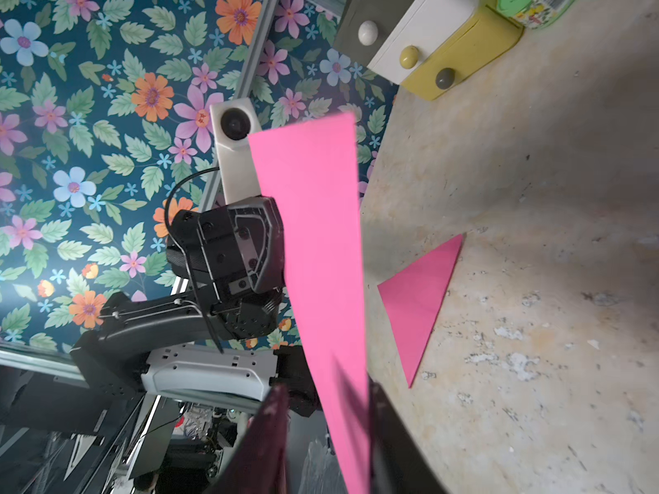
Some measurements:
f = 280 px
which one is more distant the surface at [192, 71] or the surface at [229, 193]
surface at [192, 71]
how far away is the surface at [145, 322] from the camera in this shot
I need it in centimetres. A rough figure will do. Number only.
33
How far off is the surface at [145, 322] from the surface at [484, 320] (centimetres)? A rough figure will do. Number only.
39
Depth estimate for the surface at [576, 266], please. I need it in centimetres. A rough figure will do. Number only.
24
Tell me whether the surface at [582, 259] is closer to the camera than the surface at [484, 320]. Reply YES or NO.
YES
